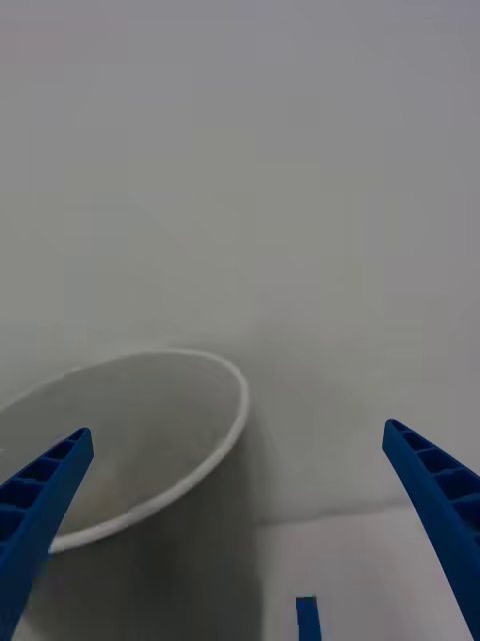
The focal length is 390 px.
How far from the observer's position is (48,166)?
0.996 ft

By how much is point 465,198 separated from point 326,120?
0.433 ft

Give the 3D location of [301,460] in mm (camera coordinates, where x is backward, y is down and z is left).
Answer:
(-413, 146, -66)

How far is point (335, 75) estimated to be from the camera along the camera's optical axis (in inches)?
11.24

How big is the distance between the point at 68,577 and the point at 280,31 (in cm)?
36.0

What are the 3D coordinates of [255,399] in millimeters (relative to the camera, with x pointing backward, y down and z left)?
(-385, 76, -16)

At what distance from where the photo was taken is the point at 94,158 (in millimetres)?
302

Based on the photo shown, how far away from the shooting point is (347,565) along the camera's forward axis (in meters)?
0.39

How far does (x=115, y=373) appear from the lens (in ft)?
1.19

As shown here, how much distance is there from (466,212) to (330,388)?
19.3 centimetres

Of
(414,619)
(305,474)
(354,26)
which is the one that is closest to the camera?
(354,26)

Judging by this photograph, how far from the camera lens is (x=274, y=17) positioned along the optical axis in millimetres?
273

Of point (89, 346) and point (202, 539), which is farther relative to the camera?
point (89, 346)

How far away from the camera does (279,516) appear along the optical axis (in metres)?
0.44

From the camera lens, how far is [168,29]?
274 millimetres

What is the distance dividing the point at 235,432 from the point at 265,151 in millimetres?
210

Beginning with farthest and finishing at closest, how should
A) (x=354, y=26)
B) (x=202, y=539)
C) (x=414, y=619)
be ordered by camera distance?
(x=414, y=619) > (x=354, y=26) > (x=202, y=539)

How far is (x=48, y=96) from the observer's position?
28.6 centimetres

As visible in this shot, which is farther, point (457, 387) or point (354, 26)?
point (457, 387)

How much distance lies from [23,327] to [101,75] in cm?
21.8

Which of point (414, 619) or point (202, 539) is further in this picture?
point (414, 619)

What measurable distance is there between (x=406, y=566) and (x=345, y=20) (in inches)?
18.51

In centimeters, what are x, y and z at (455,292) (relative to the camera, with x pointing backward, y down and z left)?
(-34.8, -2.5, -19.3)
